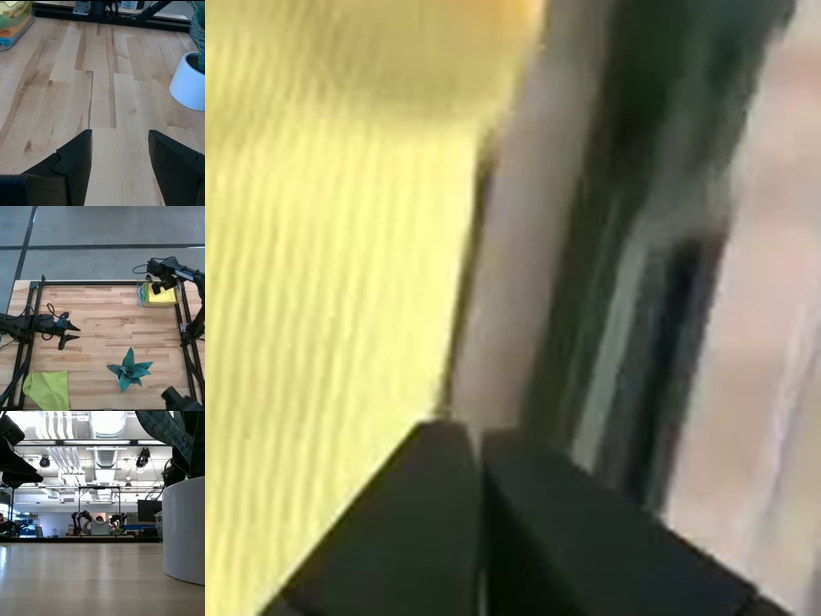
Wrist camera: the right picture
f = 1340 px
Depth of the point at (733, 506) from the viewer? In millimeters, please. It's 297 millimeters away.
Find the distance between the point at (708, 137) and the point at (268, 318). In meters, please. Straight line: 0.088 meters.
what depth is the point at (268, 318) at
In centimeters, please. The point at (268, 318) sits about 21.0 centimeters away.
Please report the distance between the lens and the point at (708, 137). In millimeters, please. Roughly 246 millimeters.
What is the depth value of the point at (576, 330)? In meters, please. It's roughly 0.246 meters from the lens.
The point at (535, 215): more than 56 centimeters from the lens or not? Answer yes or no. no
